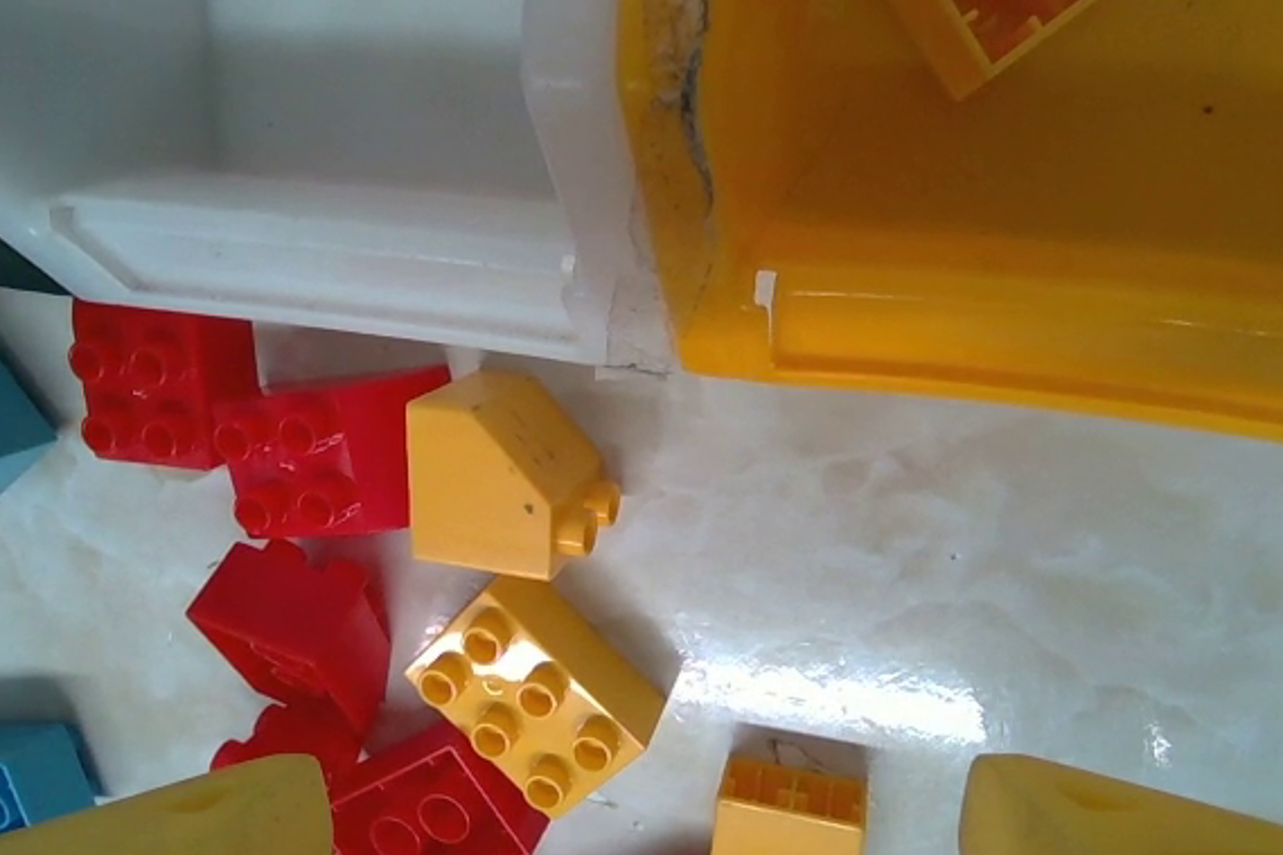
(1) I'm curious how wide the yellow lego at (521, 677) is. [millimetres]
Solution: 46 mm
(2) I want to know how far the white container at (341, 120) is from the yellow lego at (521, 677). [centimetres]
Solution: 12.1 cm
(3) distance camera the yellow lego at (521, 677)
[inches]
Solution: 7.4 in
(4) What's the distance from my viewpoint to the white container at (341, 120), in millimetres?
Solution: 180 mm
